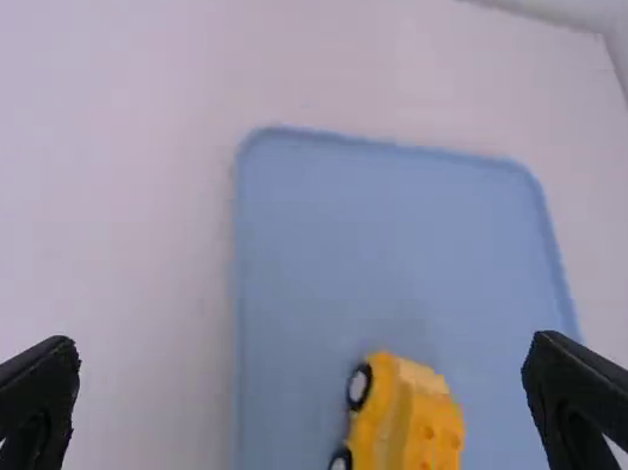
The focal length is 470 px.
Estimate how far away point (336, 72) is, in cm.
39.8
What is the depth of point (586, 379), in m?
0.075
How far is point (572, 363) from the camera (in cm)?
7.9
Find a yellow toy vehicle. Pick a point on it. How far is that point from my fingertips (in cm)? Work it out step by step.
Where the fingertips would meet: pixel (305, 360), depth ≈ 9.5 cm
Yellow toy vehicle: pixel (405, 422), depth ≈ 24.3 cm
Forward = object depth − fingertip depth = 24.3 − 9.5 = 14.8 cm
Right of the fingertips ≈ 5.3 cm
Down from the fingertips ≈ 8.7 cm
Distance = √(forward² + right² + down²) = √(14.8² + 5.3² + 8.7²) = 18.0 cm
